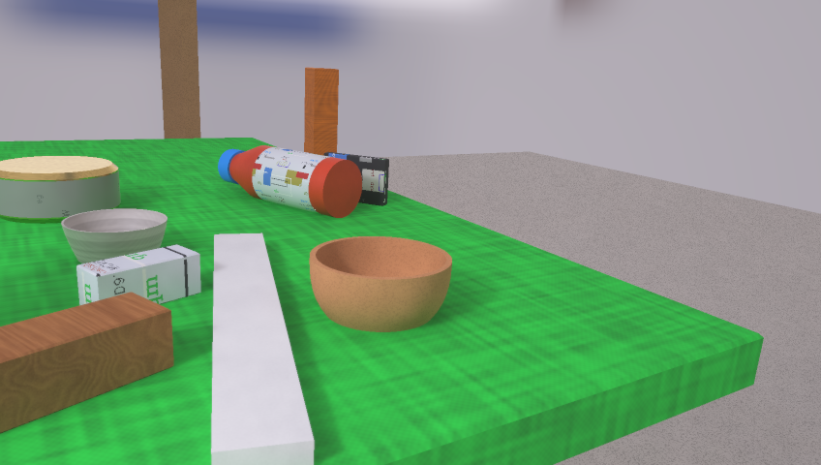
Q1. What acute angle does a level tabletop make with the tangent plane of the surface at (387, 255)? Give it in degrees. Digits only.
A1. 85

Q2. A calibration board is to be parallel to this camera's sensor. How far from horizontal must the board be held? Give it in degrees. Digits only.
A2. 75

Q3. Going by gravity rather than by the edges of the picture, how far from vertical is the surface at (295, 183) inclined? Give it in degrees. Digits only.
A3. 7

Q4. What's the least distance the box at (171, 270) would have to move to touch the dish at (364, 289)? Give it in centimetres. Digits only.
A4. 5.8

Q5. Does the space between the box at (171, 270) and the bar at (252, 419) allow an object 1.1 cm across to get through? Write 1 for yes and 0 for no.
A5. 0

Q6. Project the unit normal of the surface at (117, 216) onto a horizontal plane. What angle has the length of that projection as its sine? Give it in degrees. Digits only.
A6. 77

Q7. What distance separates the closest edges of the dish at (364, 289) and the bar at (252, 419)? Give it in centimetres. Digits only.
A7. 1.7

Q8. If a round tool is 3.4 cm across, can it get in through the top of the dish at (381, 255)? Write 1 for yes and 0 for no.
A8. 1

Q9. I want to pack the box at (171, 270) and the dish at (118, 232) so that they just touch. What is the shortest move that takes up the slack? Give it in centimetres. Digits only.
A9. 3.9

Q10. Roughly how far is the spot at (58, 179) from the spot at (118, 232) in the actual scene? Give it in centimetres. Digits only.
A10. 11.6

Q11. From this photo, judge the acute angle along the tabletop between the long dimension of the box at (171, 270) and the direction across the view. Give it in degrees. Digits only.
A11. 51

